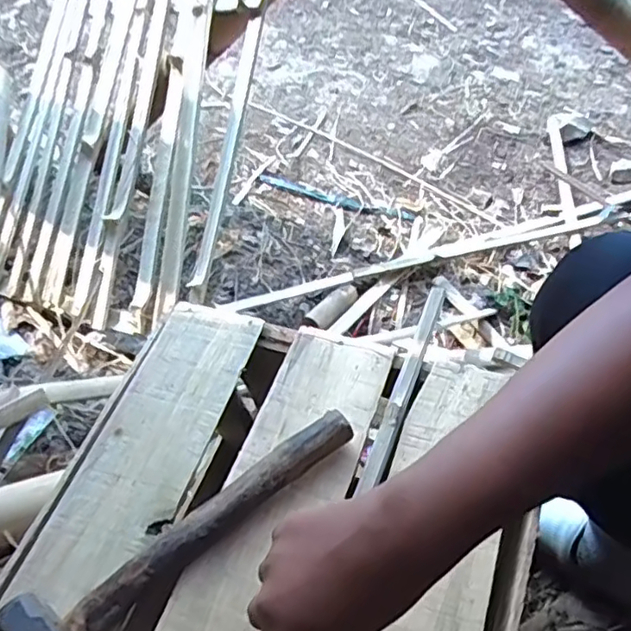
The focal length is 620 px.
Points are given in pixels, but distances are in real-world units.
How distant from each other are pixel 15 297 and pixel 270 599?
83.8 centimetres

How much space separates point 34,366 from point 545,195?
3.064 feet

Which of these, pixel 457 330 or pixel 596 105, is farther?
pixel 596 105

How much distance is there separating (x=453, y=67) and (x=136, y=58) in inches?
30.79

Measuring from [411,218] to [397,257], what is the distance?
0.099 metres

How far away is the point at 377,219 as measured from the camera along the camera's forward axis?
1142 millimetres

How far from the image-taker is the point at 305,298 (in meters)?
1.017

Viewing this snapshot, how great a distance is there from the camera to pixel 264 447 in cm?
49.5

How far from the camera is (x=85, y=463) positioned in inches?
19.99

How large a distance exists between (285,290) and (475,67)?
2.598 ft

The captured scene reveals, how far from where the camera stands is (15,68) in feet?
4.930

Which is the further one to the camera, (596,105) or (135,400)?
(596,105)

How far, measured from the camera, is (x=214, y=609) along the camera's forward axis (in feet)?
1.394

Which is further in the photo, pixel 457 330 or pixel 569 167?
pixel 569 167

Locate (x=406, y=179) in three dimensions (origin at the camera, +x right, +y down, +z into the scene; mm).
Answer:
(180, -265, 1220)

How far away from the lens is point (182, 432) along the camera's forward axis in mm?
511

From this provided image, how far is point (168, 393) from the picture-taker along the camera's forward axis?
0.538 meters

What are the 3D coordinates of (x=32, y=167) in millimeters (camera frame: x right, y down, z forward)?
(-470, -244, 1077)

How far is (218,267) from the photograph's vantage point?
1.069m

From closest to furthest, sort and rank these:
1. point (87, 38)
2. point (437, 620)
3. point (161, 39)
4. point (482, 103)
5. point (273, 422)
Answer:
point (437, 620)
point (273, 422)
point (161, 39)
point (87, 38)
point (482, 103)

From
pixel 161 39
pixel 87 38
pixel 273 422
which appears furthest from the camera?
pixel 87 38

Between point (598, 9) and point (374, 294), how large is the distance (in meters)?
0.488

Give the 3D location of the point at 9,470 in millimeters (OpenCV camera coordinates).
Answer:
(-412, 210, 844)
